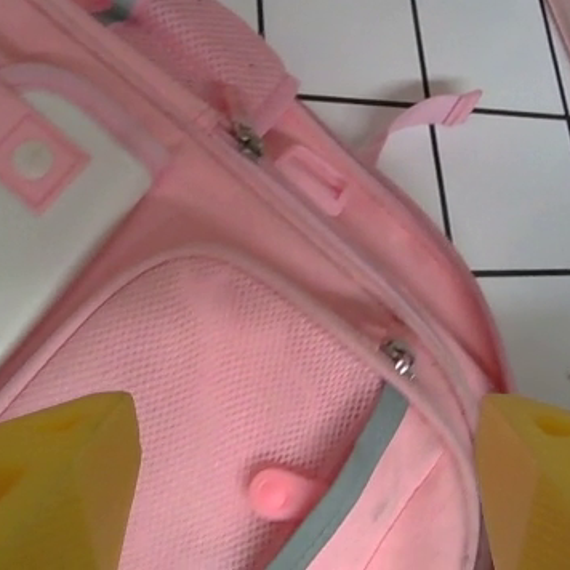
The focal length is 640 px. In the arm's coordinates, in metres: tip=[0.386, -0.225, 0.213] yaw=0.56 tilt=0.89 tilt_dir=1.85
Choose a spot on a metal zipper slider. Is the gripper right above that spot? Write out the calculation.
Metal zipper slider: at (393, 349)
Spot straight below the gripper: (186, 433)
Offset right in the image ≈ 0.065 m
Offset up in the image ≈ 0.027 m
Image right, in the arm's axes = (cos(yaw), sin(yaw)) = (cos(0.56), sin(0.56)) = (0.847, 0.531)
Image up, in the arm's axes = (-sin(yaw), cos(yaw)) = (-0.531, 0.847)
Move = offset right * image right + offset up * image up = 0.065 * (0.847, 0.531) + 0.027 * (-0.531, 0.847) = (0.041, 0.057) m
Target = tip + move = (0.386, -0.225) + (0.041, 0.057) = (0.427, -0.168) m
Distance to move = sqrt(0.041^2 + 0.057^2) = 0.070 m
Lined up (within 0.02 m)? 0.070 >= 0.02, so no
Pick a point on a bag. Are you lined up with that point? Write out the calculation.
Bag: at (69, 189)
Spot straight below the gripper: (186, 433)
Offset right in the image ≈ -0.043 m
Offset up in the image ≈ 0.076 m
Image right, in the arm's axes = (cos(yaw), sin(yaw)) = (cos(0.56), sin(0.56)) = (0.847, 0.531)
Image up, in the arm's axes = (-sin(yaw), cos(yaw)) = (-0.531, 0.847)
Move = offset right * image right + offset up * image up = -0.043 * (0.847, 0.531) + 0.076 * (-0.531, 0.847) = (-0.077, 0.042) m
Target = tip + move = (0.386, -0.225) + (-0.077, 0.042) = (0.309, -0.183) m
Distance to move = sqrt((-0.077)^2 + 0.042^2) = 0.088 m
Lined up (within 0.02 m)? 0.088 >= 0.02, so no
